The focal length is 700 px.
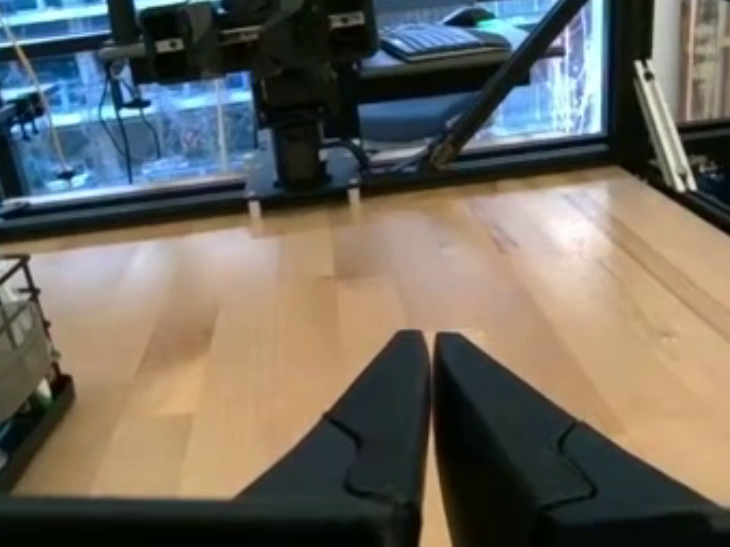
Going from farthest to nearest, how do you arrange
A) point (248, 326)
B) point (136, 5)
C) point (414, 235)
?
1. point (136, 5)
2. point (414, 235)
3. point (248, 326)

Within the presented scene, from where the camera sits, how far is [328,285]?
562 mm

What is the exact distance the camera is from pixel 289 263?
61.1 cm

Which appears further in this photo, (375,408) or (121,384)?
(121,384)

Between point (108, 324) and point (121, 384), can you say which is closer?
point (121, 384)

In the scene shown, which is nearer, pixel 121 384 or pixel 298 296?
pixel 121 384

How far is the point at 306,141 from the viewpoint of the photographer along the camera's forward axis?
730 millimetres

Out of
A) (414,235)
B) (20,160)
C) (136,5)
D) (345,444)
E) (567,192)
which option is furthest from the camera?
(20,160)

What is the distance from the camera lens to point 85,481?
374mm

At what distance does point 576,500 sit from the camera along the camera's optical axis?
6.0cm

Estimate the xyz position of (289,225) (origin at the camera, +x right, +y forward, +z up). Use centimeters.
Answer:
(-7.6, 69.7, 4.9)

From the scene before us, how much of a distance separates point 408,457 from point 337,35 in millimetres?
517

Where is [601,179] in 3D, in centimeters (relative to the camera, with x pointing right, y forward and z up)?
(24.7, 72.6, 9.8)

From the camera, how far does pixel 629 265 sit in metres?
0.538

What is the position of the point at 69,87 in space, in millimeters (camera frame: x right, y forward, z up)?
(-1413, 3272, 892)

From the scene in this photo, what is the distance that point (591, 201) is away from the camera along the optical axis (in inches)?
26.58

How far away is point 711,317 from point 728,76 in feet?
11.050

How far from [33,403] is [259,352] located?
0.468 feet

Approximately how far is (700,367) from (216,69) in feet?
1.325

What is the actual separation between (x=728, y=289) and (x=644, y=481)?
18.99 inches

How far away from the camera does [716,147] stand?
0.752m

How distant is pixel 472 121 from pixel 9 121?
1.807 m

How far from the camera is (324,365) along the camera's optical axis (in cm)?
45.4
